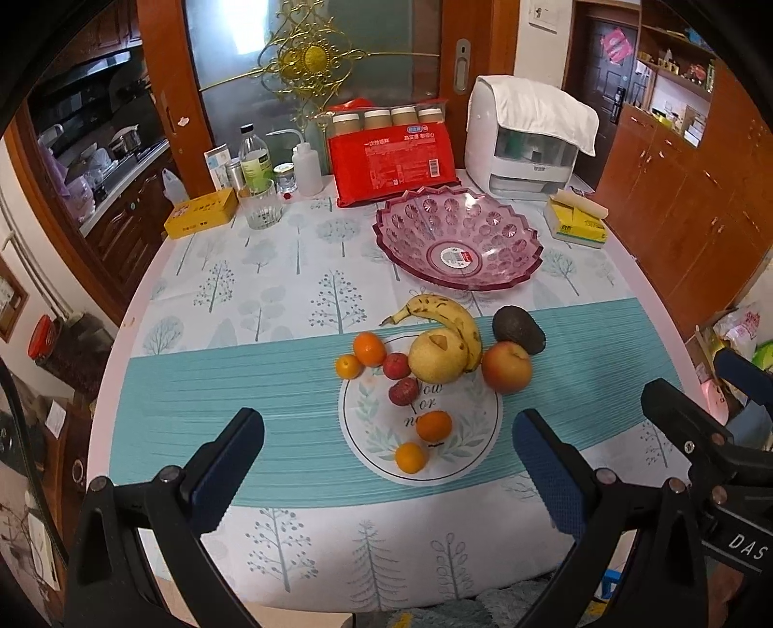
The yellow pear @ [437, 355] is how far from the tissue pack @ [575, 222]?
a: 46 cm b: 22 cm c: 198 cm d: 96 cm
a
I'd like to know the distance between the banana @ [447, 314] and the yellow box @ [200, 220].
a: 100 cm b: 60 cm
b
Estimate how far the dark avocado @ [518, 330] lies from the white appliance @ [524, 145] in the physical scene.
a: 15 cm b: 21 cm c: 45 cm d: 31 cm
c
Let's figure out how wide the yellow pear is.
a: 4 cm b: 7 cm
b
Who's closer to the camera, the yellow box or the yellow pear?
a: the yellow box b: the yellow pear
b
